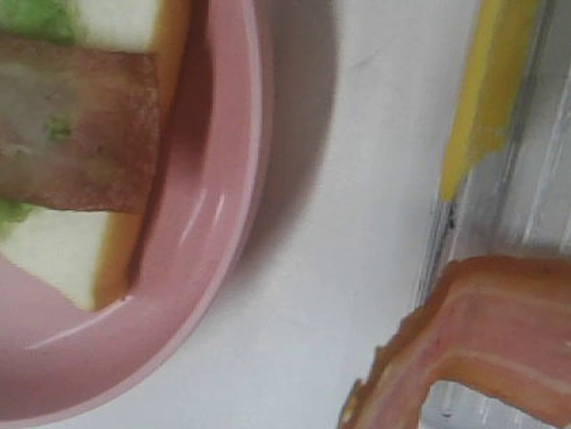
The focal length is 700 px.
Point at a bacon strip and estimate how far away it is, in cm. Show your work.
Pixel: (17, 119)
Edges: (13, 200), (40, 41)
Size in the image = √((40 − 13)² + (200 − 41)²) = 161 px
Real size ≈ 4.2 cm
Depth = focal length × real size / size in the image = 700 × 4.2 / 161 = 18.3 cm
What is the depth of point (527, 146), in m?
0.195
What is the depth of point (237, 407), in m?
0.237
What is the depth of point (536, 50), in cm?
18.7
